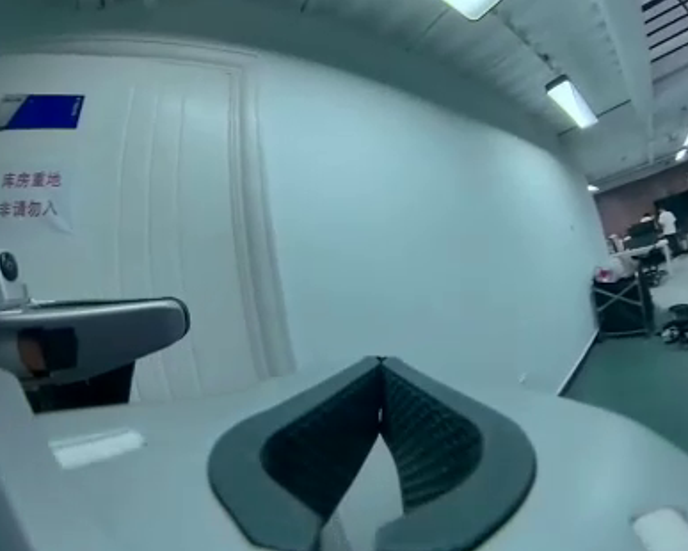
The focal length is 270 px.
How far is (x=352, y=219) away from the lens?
0.93 metres

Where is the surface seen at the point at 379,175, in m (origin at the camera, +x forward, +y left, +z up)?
(1.010, -0.138, 0.399)

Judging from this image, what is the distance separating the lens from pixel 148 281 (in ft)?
2.04

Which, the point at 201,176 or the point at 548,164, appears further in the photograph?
the point at 548,164

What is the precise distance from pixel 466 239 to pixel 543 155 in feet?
5.74

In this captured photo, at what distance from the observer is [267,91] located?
0.82 metres

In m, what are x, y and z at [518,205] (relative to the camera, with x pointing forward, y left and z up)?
(1.528, -1.164, 0.445)

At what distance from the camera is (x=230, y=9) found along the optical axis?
0.76 m

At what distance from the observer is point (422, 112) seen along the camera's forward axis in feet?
3.93

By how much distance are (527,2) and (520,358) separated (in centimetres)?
205.1

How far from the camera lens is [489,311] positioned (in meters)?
1.23

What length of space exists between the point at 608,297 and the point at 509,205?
1.85m

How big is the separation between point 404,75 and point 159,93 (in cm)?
118.5

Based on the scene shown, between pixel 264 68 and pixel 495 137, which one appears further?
pixel 495 137

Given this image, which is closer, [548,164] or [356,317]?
[356,317]

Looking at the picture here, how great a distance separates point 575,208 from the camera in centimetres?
219.5

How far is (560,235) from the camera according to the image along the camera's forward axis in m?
1.84

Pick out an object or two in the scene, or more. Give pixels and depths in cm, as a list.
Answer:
- door (160, 244): 64.1 cm
